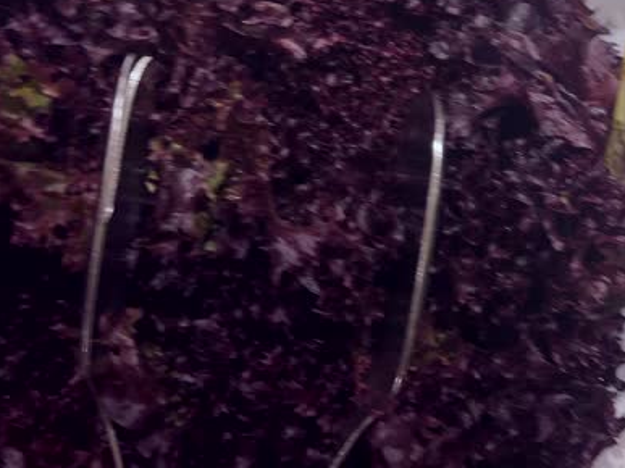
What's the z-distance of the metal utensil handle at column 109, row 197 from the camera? 43.2cm
